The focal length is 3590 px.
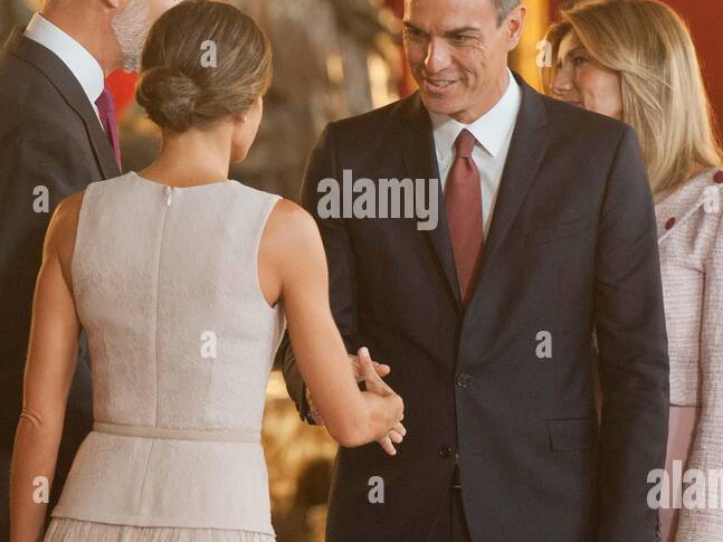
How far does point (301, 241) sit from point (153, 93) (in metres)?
0.30

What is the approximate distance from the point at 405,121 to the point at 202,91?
1072mm

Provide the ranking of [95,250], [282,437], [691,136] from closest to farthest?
[95,250] → [691,136] → [282,437]

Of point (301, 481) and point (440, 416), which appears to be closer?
point (440, 416)

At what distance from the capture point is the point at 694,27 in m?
15.3

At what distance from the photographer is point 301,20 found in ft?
45.5

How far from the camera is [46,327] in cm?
517

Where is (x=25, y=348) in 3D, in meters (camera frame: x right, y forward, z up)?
(-0.51, 5.47, -0.12)

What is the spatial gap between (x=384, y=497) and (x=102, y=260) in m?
0.94

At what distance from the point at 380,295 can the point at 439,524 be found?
397 millimetres

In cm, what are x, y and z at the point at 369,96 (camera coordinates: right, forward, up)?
(3, 1415, 69)

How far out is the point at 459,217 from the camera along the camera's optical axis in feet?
19.3

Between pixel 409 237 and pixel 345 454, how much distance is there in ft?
1.29

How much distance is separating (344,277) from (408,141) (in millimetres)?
253

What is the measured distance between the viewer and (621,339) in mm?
5710

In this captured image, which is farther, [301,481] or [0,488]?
[301,481]

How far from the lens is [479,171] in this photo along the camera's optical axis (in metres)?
5.94

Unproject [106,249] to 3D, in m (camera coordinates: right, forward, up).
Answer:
(-0.36, 5.06, 0.03)

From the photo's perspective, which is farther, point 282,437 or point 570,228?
point 282,437

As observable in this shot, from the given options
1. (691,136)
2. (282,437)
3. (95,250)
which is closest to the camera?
(95,250)

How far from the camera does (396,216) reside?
230 inches

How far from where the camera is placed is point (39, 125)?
18.0 ft

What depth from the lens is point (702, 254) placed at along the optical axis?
247 inches
